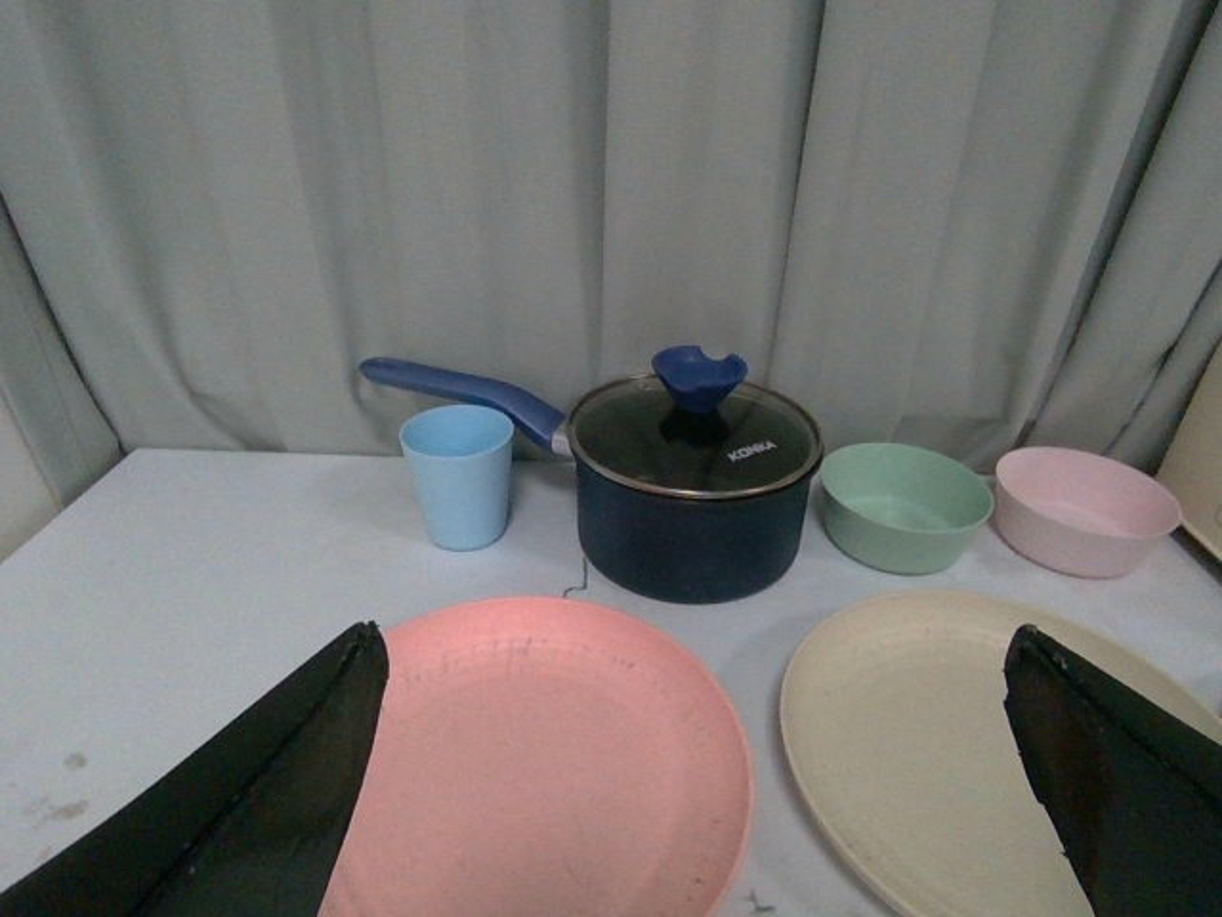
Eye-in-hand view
Prompt: Does the width of the light blue cup exceed 5 in? (Y/N)
Response: N

Prompt: Report the longest visible dimension of the light blue cup. Answer in a sentence.
Response: Judging from the image, the light blue cup is about 4.1 in long.

Prompt: How far does the cream plate @ (902, 753) lie from the point of view of this shot? Answer in a sentence.
Response: Looking through the camera, the cream plate @ (902, 753) is about 15.5 in away.

Prompt: Find the distance between the pink plate @ (562, 755) and the camera. Answer in a sentence.
Response: Judging by eye, the pink plate @ (562, 755) is 15.5 in from the camera.

